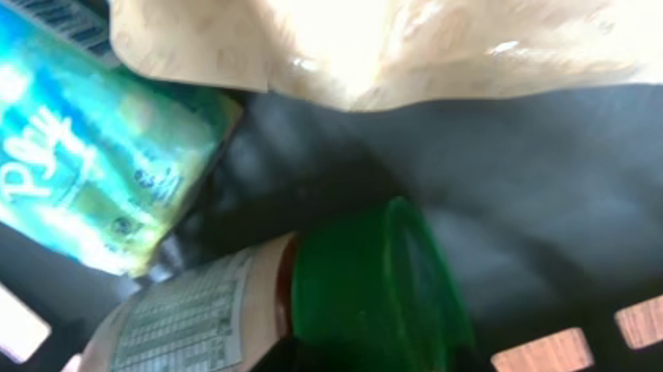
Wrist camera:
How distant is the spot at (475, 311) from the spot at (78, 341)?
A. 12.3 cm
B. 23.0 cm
A.
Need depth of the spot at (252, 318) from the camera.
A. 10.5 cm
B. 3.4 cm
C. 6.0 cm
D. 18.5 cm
A.
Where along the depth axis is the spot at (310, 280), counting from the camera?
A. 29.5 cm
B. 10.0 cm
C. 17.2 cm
B.
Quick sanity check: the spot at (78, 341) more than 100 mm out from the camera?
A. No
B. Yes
B.
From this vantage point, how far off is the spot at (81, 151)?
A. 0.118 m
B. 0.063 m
A.
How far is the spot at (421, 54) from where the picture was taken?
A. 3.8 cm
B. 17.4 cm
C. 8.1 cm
C.
